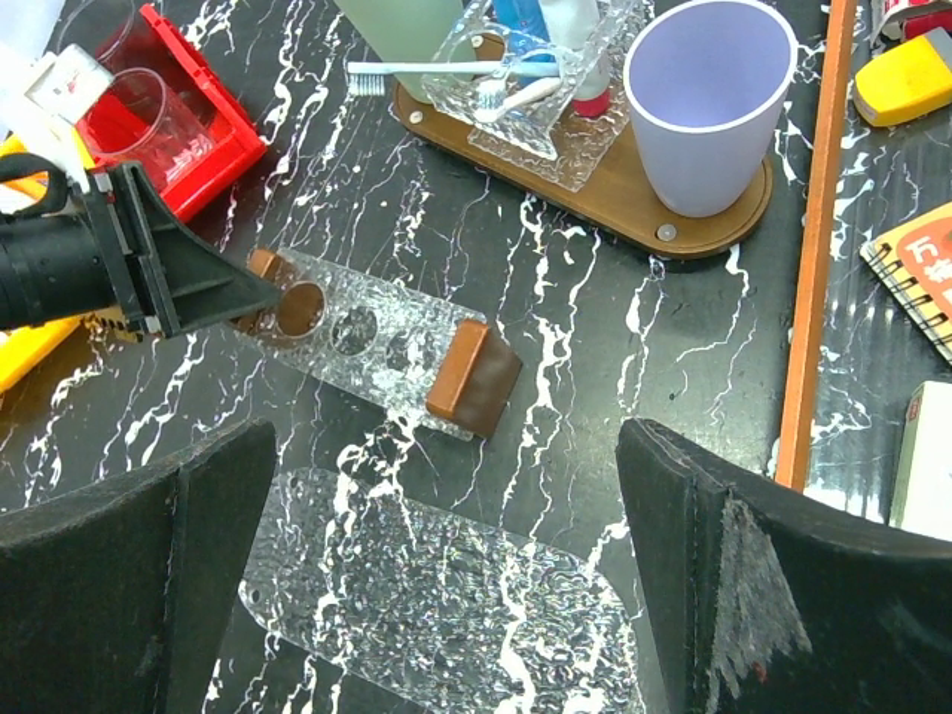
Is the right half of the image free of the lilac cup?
no
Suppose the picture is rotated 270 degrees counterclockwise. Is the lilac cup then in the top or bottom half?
bottom
